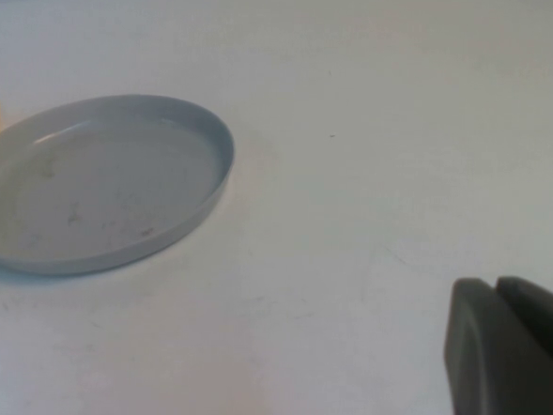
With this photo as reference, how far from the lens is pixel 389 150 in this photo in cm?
41.9

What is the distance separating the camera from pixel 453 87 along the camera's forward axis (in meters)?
0.487

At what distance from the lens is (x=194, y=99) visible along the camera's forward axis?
1.628 feet

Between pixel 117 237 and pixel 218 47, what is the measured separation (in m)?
0.295

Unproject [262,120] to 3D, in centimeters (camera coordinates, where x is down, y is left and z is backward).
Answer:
(-7.0, 1.1, -46.3)

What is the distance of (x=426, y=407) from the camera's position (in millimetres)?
255

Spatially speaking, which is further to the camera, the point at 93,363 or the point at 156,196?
the point at 156,196

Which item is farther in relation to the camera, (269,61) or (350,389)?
(269,61)

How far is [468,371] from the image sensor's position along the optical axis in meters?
0.086

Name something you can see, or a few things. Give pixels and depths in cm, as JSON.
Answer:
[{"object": "grey-blue plate", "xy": [101, 191], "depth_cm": 38.9}]

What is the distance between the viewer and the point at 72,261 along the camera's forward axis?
321mm

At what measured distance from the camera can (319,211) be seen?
36.7 centimetres

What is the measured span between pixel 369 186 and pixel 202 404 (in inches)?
7.43

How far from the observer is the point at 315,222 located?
0.360 meters

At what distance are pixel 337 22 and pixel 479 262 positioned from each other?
375 mm

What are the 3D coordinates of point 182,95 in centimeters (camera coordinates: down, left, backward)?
(-9.9, 8.3, -50.4)

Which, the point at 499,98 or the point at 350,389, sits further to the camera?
the point at 499,98

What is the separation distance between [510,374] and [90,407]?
0.228 meters
